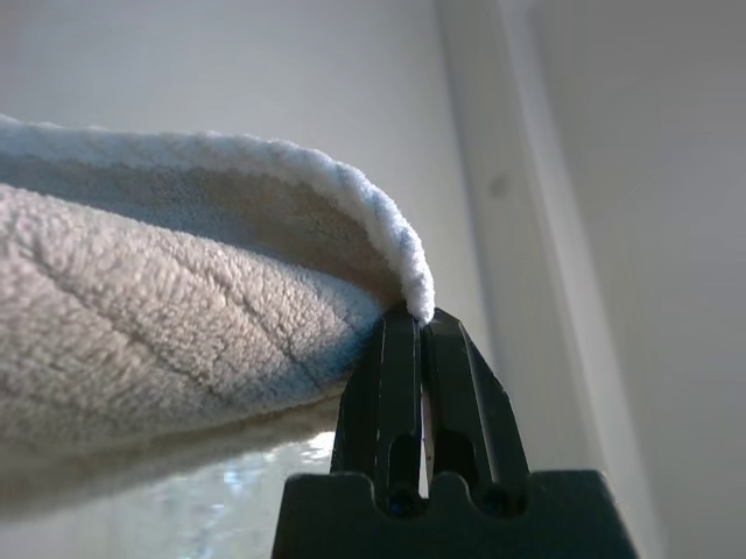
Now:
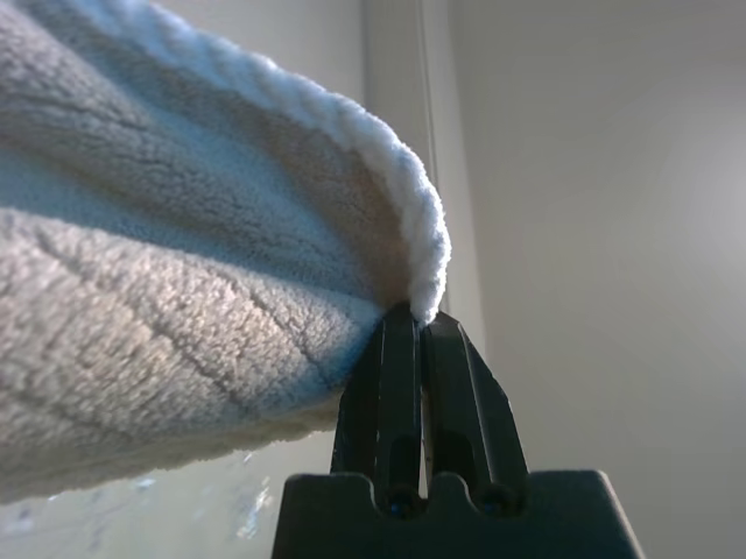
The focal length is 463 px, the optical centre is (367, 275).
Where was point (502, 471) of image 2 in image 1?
on the gripper
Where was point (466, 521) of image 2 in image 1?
on the gripper
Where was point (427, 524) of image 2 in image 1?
on the gripper
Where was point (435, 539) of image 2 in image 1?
on the gripper
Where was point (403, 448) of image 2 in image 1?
on the gripper
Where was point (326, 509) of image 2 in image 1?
on the gripper
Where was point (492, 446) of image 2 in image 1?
on the gripper
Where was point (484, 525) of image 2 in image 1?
on the gripper
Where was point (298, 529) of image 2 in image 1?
on the gripper
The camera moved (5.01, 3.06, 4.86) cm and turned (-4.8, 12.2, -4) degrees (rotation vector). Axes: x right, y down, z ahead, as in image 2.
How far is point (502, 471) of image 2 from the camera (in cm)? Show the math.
In image 1: it moves with the camera, so can't triangulate
Depth by eye: about 7.0 cm
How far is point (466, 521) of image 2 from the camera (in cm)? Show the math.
In image 1: it moves with the camera, so can't triangulate
Depth by eye: about 5.9 cm
